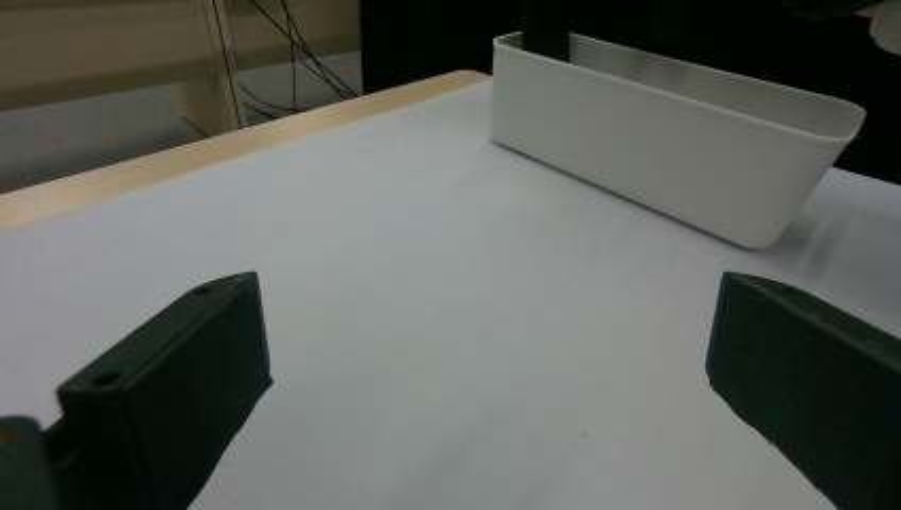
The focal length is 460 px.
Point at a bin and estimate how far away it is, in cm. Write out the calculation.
Location: (683, 160)
Edges: (494, 100), (820, 180)
Span in pixels = sqrt((820 - 494)**2 + (180 - 100)**2) = 336 px
Physical span ~ 25.7 cm
Distance = focal length * physical span / span in pixels = 460 * 25.7 / 336 = 35.2 cm
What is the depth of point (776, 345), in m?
0.078
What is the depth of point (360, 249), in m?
0.315
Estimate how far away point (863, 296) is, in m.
0.318
